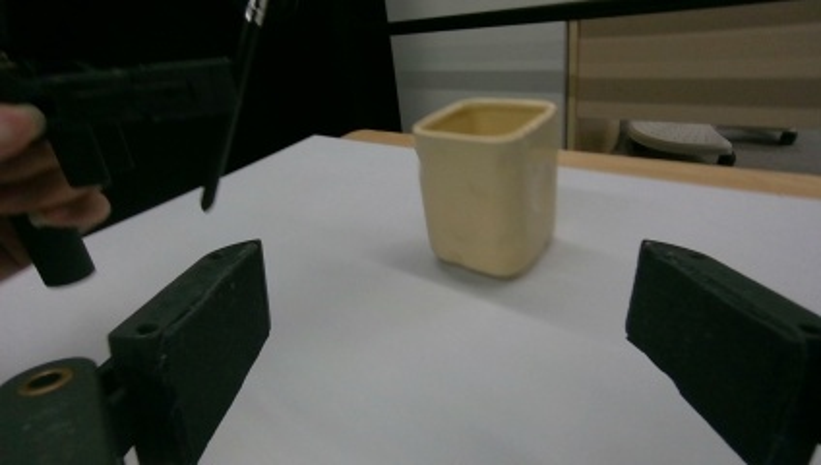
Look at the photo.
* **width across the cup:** 95 millimeters.
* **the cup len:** 134 millimeters.
